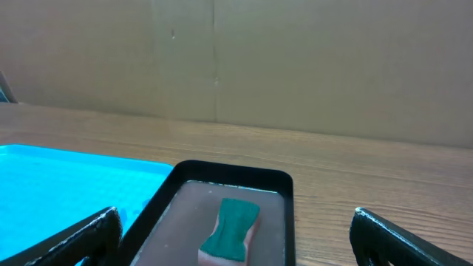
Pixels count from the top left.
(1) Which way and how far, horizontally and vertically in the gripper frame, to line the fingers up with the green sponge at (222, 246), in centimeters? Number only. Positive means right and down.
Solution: (-1.3, 15.4)
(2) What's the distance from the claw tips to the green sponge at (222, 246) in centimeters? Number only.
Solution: 19.3
